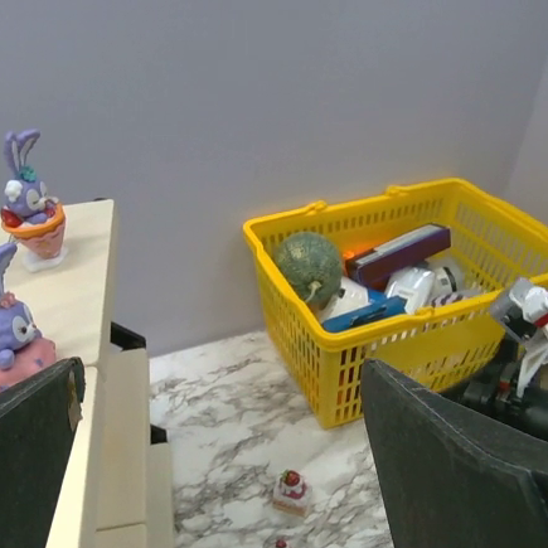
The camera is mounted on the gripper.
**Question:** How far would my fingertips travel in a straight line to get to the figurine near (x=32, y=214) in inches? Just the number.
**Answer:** 11.9

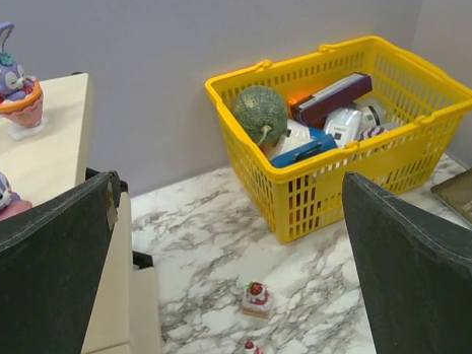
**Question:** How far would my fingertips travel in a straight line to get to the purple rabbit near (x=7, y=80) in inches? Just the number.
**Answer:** 12.1

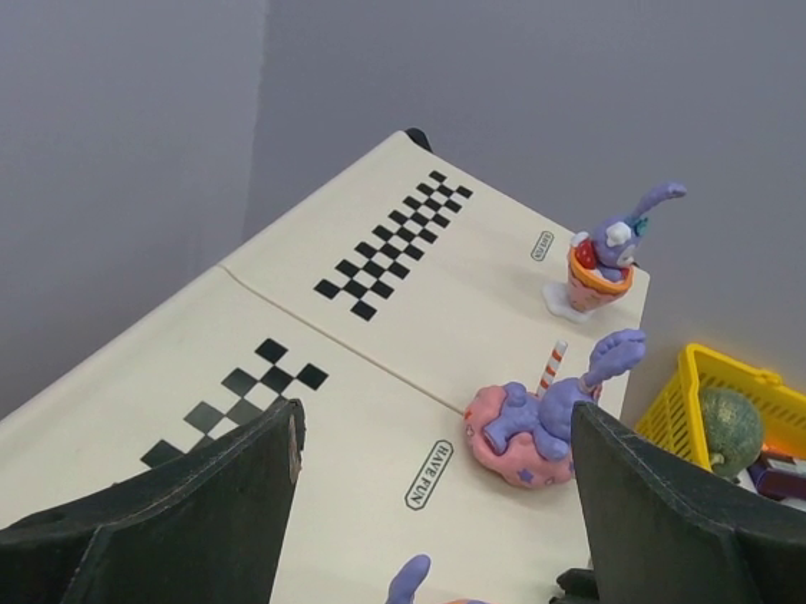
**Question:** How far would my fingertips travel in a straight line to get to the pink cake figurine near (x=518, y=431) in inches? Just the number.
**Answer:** 5.1

